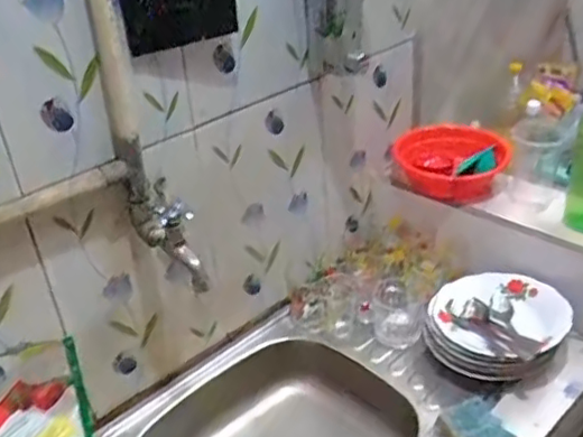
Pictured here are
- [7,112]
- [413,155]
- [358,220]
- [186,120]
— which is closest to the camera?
[7,112]

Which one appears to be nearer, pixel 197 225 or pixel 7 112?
pixel 7 112

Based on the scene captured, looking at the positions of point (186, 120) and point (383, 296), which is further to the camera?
point (383, 296)

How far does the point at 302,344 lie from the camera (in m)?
1.105

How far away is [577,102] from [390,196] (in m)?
0.875

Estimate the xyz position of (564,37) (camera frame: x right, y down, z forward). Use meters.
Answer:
(0.665, -0.441, 1.611)

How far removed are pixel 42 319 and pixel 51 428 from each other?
0.462 feet

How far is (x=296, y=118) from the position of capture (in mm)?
1034

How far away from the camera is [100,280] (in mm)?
909

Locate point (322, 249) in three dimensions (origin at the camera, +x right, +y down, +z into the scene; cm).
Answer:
(5.5, 5.4, 118.3)

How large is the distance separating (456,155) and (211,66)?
542 millimetres

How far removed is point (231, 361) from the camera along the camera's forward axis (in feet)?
3.622

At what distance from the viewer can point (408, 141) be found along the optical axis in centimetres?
112.4

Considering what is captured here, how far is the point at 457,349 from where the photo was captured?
39.15 inches

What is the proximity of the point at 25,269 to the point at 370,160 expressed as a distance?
62.8cm

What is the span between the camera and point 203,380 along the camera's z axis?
1.084 metres

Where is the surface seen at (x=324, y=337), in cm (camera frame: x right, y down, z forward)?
(5.6, 20.2, 113.3)

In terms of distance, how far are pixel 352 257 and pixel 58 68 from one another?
1.942 ft

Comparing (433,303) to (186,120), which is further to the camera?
(433,303)

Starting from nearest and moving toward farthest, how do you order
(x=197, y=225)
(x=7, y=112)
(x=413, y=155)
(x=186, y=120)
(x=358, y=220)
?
1. (x=7, y=112)
2. (x=186, y=120)
3. (x=197, y=225)
4. (x=413, y=155)
5. (x=358, y=220)

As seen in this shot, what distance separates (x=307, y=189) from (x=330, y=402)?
353 millimetres

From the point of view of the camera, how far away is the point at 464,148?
3.937ft

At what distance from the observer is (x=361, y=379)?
1.071 metres
